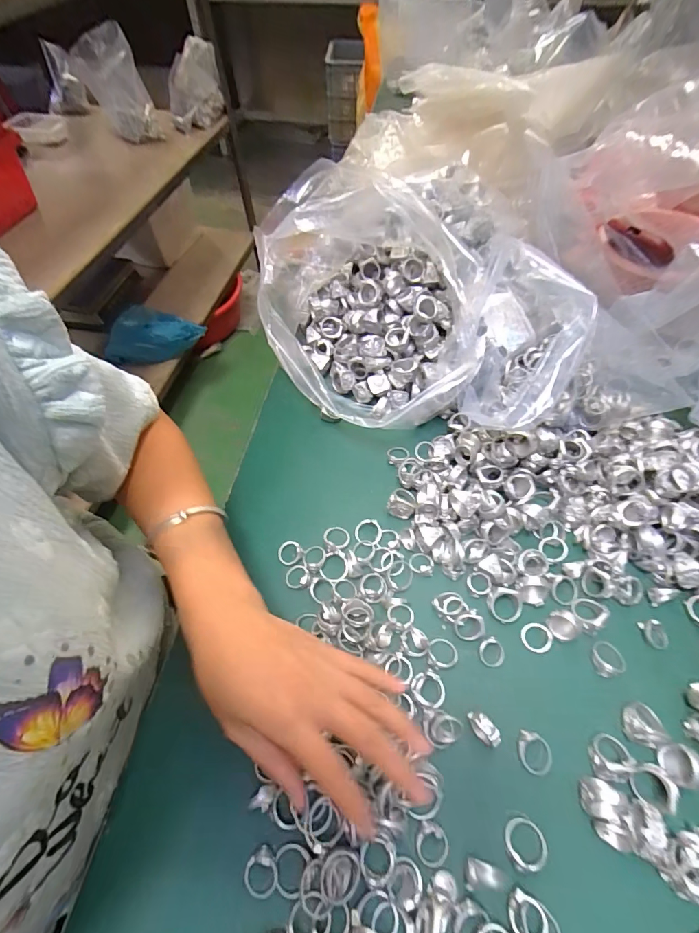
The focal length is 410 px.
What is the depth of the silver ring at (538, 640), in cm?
32.9
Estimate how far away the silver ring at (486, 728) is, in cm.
29.0
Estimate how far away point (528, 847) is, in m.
0.258
